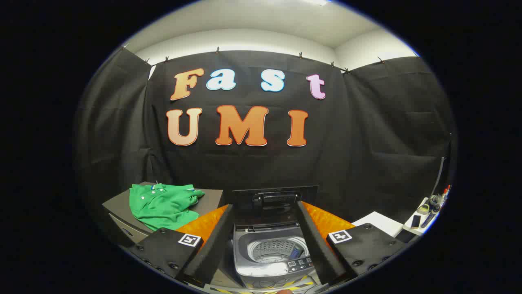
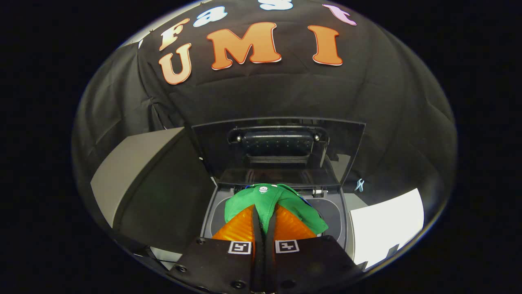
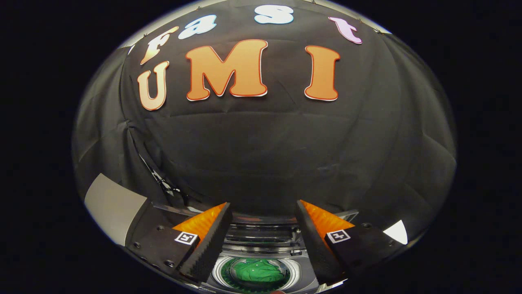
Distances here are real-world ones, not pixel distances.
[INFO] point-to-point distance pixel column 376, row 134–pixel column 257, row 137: 686 mm
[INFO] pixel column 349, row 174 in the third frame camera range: 737 mm
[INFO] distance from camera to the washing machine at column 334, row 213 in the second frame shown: 291 mm
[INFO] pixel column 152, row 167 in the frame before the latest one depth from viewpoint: 200 mm
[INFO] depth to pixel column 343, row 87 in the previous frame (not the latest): 559 mm
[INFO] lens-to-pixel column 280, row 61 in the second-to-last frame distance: 523 mm
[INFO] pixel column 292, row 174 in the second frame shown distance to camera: 331 mm
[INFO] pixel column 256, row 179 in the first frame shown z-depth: 1026 mm
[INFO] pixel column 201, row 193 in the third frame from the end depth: 406 mm
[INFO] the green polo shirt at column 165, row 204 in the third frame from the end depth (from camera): 248 mm
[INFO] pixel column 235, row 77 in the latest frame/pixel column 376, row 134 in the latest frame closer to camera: pixel column 235, row 77 in the latest frame
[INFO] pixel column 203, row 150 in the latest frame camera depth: 710 mm
